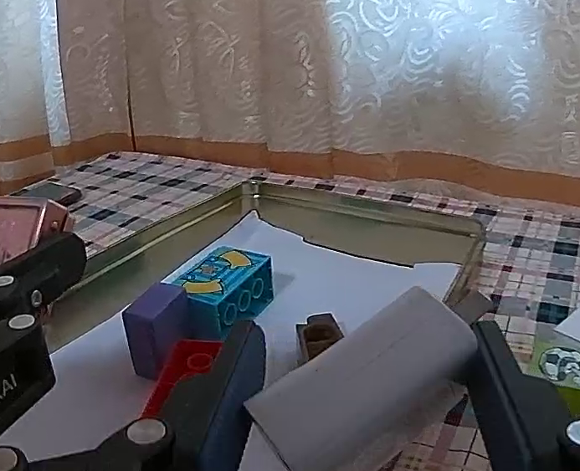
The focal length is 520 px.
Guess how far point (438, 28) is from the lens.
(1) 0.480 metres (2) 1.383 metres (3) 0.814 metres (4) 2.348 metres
(1)
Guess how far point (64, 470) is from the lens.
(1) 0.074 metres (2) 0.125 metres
(1)
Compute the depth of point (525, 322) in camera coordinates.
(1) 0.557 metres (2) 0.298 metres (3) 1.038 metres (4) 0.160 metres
(2)
